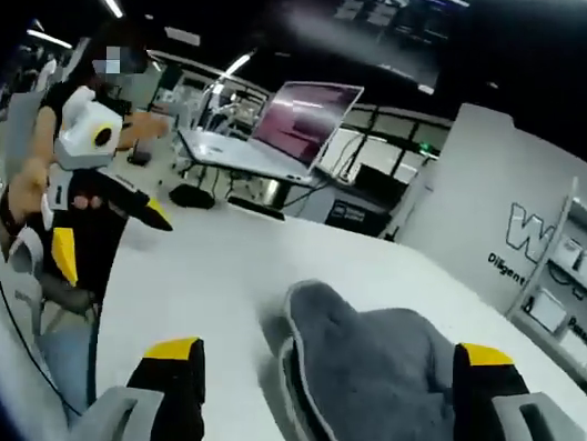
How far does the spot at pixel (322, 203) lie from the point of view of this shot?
I'd estimate 2321 millimeters.
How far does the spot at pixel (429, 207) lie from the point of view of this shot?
I'd estimate 2490 millimeters.
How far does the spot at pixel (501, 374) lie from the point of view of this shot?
I'd estimate 48 millimeters.
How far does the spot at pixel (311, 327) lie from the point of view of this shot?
I'd estimate 227 millimeters.
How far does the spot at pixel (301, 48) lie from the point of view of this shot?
I'd estimate 509 millimeters.
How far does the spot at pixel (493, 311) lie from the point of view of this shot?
I'd estimate 656 millimeters.
